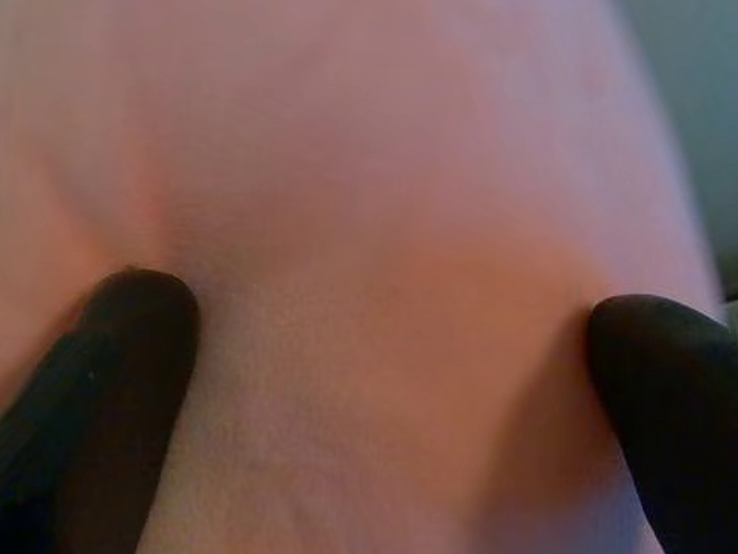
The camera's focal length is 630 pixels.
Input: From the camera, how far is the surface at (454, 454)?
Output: It's about 9.3 cm away.
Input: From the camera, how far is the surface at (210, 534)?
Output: It's about 8.6 cm away.
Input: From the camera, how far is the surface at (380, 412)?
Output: It's about 9.2 cm away.
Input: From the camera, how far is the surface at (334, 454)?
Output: It's about 9.0 cm away.
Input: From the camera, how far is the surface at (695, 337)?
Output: It's about 8.1 cm away.
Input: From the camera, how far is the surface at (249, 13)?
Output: It's about 10.9 cm away.
